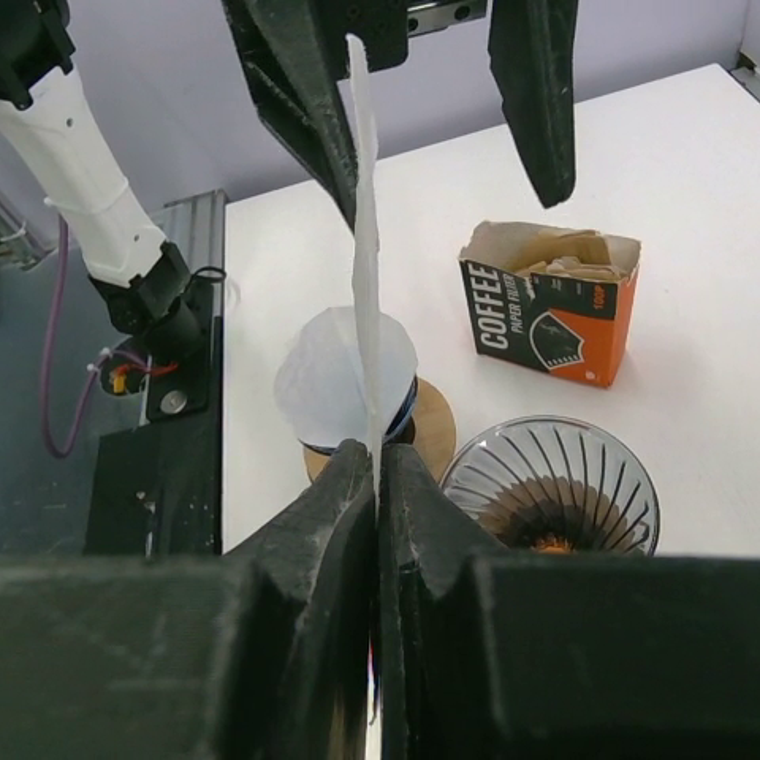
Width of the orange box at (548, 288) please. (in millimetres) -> 141
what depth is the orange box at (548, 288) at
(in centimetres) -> 50.4
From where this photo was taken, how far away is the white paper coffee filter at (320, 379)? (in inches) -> 16.0
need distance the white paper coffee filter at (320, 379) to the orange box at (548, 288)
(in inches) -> 8.4
